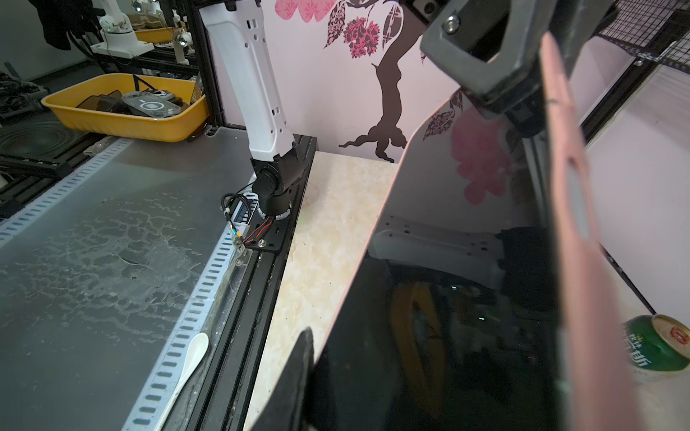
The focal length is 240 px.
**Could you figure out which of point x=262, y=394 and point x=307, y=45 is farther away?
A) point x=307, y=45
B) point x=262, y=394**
A)

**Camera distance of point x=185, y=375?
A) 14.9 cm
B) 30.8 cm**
B)

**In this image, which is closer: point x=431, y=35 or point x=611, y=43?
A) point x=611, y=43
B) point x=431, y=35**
B)

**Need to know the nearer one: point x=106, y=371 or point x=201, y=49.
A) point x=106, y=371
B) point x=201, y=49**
A)

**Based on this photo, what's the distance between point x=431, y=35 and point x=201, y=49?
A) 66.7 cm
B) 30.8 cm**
A)

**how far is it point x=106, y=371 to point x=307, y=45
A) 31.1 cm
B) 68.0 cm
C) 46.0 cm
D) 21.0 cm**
B)

